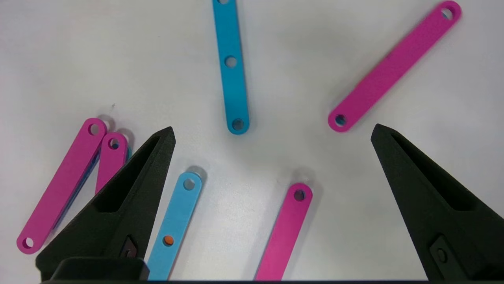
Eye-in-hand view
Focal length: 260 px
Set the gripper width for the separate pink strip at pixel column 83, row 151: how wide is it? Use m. 0.021
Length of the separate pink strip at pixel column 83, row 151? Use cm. 12.9
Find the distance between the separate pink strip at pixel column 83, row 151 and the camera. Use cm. 20.8
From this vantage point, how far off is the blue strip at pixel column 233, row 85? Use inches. 8.0
